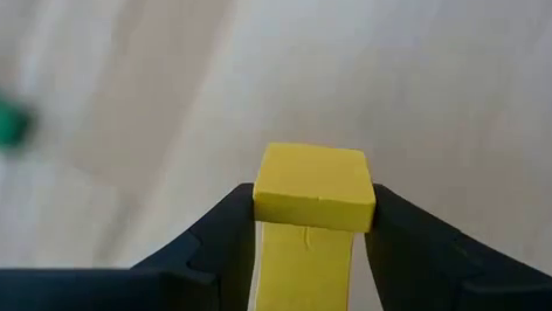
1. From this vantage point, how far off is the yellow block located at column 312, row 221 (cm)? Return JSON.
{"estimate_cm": 9.5}
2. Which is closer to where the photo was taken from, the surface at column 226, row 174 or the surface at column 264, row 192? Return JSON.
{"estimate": "surface at column 264, row 192"}
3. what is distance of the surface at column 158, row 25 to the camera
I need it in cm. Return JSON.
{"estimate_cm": 18.9}
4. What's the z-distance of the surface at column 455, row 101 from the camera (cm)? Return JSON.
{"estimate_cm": 18.8}
